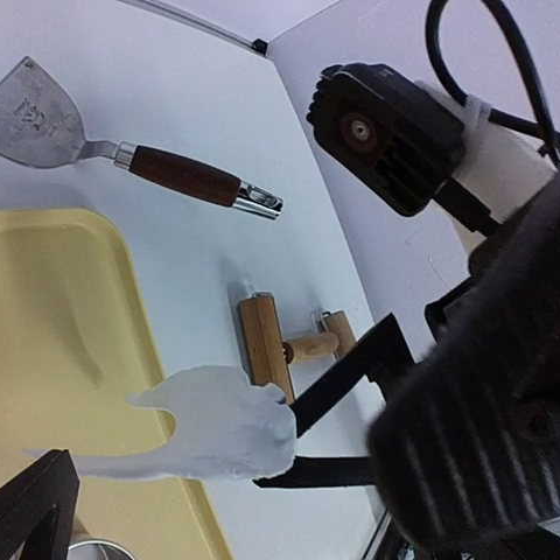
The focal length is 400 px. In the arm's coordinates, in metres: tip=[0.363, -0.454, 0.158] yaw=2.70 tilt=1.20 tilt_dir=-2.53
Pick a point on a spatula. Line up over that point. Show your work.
Spatula: pixel (28, 121)
Spot straight below the gripper: (200, 473)
Gap right in the image: about -0.056 m
Gap up in the image: about 0.203 m
Image right, in the arm's axes = (cos(yaw), sin(yaw)) = (cos(2.70), sin(2.70)) = (-0.904, 0.427)
Image up, in the arm's axes = (-sin(yaw), cos(yaw)) = (-0.427, -0.904)
Move = gap right * image right + gap up * image up = -0.056 * (-0.904, 0.427) + 0.203 * (-0.427, -0.904) = (-0.036, -0.207) m
New position = tip + move = (0.363, -0.454) + (-0.036, -0.207) = (0.327, -0.661) m
Distance to move = sqrt((-0.036)^2 + (-0.207)^2) = 0.210 m
Lined up to begin with (within 0.02 m)? 0.210 >= 0.02, so no
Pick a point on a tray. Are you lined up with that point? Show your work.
Tray: pixel (18, 344)
Spot straight below the gripper: (200, 473)
Gap right in the image: about -0.014 m
Gap up in the image: about 0.058 m
Image right, in the arm's axes = (cos(yaw), sin(yaw)) = (cos(2.70), sin(2.70)) = (-0.904, 0.427)
Image up, in the arm's axes = (-sin(yaw), cos(yaw)) = (-0.427, -0.904)
Move = gap right * image right + gap up * image up = -0.014 * (-0.904, 0.427) + 0.058 * (-0.427, -0.904) = (-0.012, -0.058) m
New position = tip + move = (0.363, -0.454) + (-0.012, -0.058) = (0.351, -0.512) m
Distance to move = sqrt((-0.012)^2 + (-0.058)^2) = 0.059 m
Lined up (within 0.02 m)? 0.059 >= 0.02, so no
